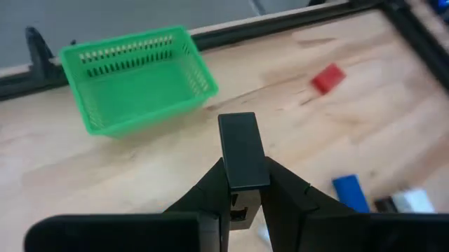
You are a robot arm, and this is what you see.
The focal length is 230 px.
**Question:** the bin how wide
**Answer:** ~0.154 m

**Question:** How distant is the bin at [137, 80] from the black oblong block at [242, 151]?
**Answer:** ~0.277 m

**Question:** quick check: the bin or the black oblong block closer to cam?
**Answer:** the black oblong block

